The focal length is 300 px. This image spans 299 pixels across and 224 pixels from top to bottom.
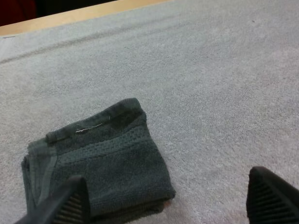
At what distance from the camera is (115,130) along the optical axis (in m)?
0.361

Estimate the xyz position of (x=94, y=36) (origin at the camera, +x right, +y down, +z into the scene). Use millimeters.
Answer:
(-93, -129, 513)

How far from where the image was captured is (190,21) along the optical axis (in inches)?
19.95

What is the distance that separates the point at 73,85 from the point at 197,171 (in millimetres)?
228

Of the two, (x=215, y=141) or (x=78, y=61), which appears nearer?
(x=215, y=141)

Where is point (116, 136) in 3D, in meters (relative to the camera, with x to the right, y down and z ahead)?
(-0.040, 0.030, 0.355)

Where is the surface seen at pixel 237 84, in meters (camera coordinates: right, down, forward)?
(0.124, -0.038, 0.415)

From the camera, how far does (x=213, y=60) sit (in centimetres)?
45.0

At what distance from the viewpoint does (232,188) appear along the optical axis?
317 millimetres

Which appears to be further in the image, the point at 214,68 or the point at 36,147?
the point at 214,68

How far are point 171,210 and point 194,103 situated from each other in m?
0.152

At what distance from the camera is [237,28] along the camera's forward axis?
48.2cm

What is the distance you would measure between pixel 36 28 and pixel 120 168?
35.7 centimetres

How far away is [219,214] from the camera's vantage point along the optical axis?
299 millimetres

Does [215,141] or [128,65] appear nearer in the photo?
[215,141]

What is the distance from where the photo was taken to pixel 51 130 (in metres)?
0.389

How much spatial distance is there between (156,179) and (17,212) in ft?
0.507

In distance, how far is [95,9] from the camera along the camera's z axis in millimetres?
565

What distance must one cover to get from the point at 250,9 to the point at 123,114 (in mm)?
303

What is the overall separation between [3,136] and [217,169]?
0.911 feet

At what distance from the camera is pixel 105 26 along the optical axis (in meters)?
0.528
